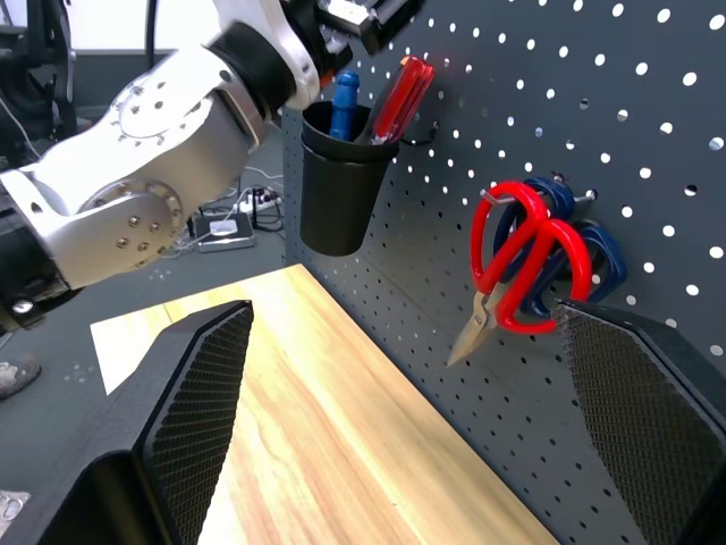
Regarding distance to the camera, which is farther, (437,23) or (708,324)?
(437,23)

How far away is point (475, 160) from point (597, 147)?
9.0 cm

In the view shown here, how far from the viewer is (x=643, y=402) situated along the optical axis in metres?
0.07

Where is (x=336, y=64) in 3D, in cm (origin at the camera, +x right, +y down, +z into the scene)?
(-1.2, -12.0, 25.4)

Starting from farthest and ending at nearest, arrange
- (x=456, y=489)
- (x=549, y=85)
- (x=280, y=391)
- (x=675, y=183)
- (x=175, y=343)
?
(x=280, y=391) > (x=456, y=489) > (x=549, y=85) > (x=675, y=183) > (x=175, y=343)

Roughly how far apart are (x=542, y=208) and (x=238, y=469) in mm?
336

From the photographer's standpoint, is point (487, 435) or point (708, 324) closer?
point (708, 324)

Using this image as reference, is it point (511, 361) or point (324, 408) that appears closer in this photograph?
point (511, 361)

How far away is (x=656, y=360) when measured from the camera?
72 millimetres

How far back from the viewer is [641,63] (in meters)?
0.22

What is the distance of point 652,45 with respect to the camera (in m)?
0.21

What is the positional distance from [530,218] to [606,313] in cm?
16.6

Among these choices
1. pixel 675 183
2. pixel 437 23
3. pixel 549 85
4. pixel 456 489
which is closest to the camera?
pixel 675 183

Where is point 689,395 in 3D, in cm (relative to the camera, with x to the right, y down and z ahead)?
(5.0, 1.8, 6.6)

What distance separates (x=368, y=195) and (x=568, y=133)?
15.2 cm

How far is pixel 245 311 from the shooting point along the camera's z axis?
0.329ft

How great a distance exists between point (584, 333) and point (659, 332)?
16 mm

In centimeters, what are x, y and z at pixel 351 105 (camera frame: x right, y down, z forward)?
(-0.5, -12.6, 33.4)

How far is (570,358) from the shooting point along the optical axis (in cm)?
10.0

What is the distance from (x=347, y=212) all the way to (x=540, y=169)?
148mm

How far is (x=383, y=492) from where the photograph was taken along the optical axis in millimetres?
389

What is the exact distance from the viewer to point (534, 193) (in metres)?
0.25

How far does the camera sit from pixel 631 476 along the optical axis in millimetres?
78
